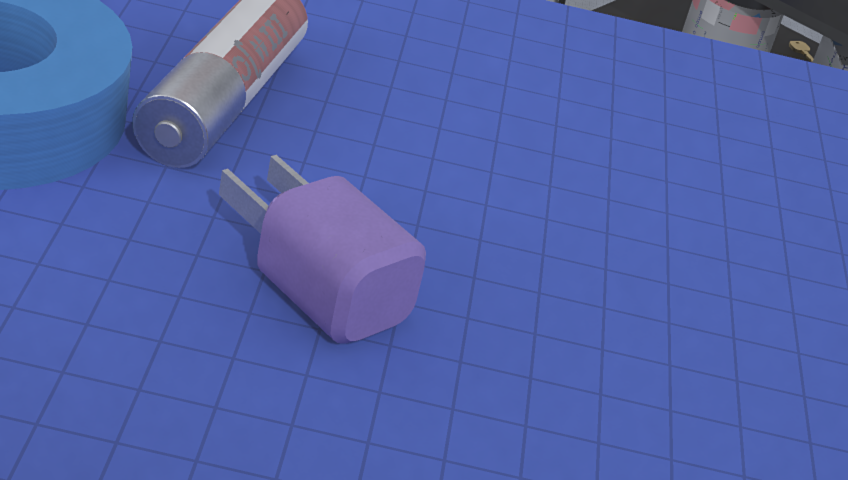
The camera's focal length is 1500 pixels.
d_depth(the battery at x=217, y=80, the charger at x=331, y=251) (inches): 1.9
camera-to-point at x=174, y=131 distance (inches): 13.0
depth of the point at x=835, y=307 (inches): 13.5
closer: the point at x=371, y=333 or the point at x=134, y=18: point at x=371, y=333
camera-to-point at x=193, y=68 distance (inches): 13.3
